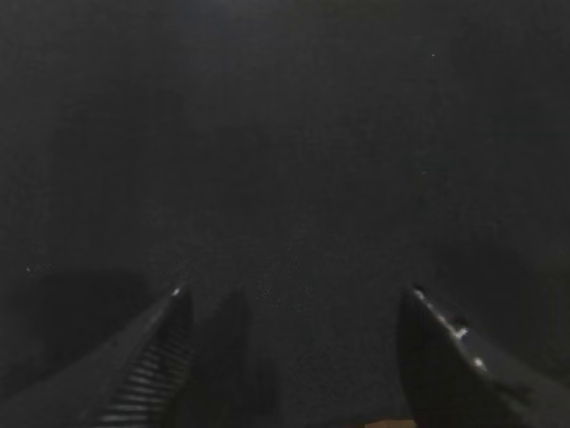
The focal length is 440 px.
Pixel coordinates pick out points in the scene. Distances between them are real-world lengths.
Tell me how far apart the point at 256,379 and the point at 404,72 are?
0.271 meters

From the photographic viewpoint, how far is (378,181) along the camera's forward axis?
31.7cm

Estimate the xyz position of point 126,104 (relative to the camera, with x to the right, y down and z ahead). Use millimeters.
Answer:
(-121, -71, 334)

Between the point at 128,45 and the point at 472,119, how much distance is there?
28.6cm

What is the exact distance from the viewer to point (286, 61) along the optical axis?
0.370 meters

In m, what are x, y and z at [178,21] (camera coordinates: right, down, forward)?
(-0.093, -0.154, 0.384)

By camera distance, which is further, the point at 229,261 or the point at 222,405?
the point at 229,261

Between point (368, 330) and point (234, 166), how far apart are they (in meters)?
0.143

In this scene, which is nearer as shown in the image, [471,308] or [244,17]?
[471,308]

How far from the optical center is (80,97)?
33.4cm

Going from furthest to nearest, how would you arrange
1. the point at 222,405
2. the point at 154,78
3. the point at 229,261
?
the point at 154,78 > the point at 229,261 > the point at 222,405

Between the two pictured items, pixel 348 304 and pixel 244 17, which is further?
pixel 244 17

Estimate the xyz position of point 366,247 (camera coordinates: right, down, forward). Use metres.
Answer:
(0.054, 0.032, 0.289)

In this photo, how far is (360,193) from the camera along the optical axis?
1.018 ft

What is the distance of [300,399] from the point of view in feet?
0.792

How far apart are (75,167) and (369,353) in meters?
0.228

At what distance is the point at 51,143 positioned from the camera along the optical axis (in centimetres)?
31.2

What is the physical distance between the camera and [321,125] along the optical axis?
339mm

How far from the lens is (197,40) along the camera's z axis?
374mm

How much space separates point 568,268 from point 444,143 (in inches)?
4.70

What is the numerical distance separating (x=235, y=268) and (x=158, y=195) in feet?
0.244

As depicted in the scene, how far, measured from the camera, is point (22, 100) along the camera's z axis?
32.9cm

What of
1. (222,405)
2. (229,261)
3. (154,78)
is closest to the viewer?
(222,405)
